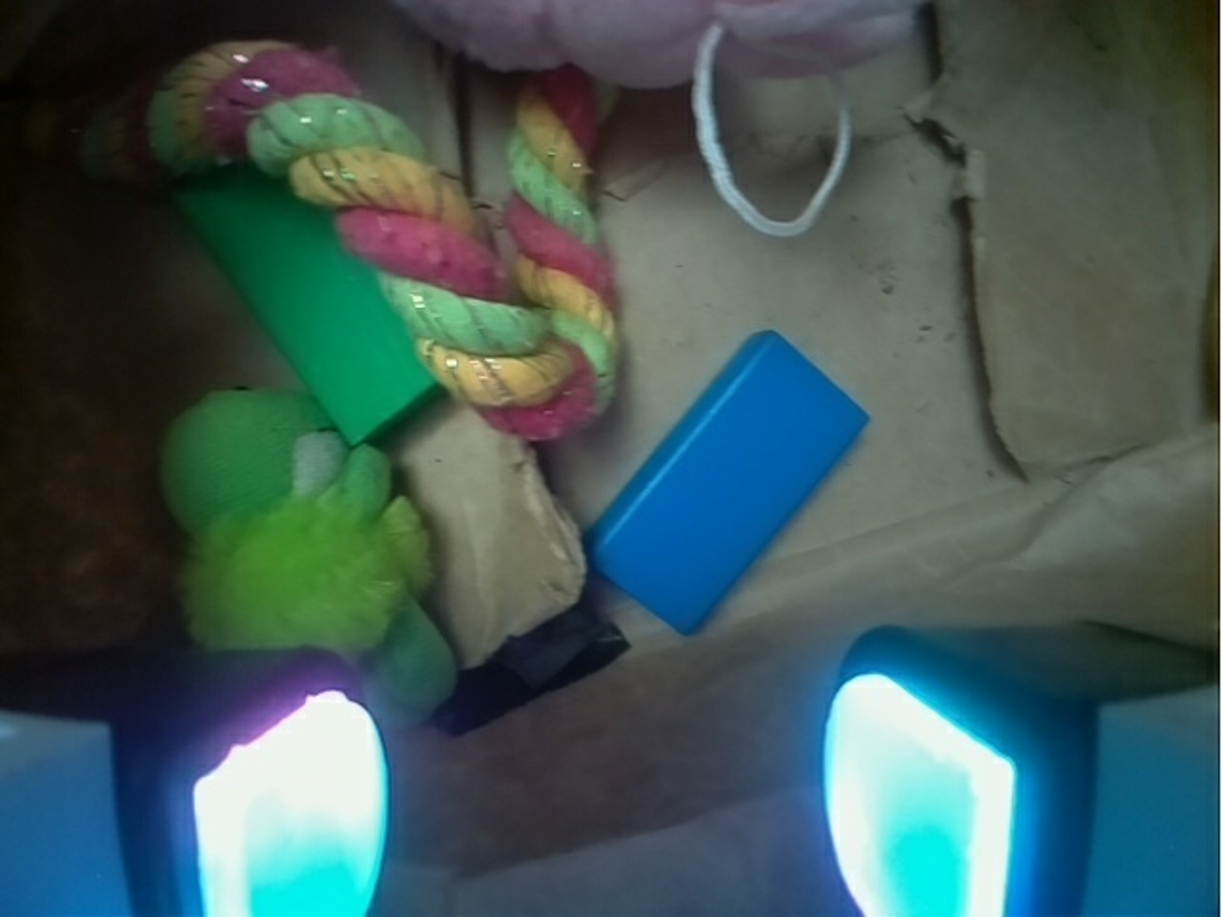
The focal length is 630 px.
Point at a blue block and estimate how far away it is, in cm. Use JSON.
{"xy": [774, 425], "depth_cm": 13.5}
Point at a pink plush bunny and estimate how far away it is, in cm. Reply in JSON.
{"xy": [634, 42], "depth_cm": 9.2}
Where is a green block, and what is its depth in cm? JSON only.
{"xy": [316, 297], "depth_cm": 12.2}
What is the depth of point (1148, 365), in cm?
13.7
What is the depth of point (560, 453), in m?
0.148
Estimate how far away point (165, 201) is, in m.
0.135
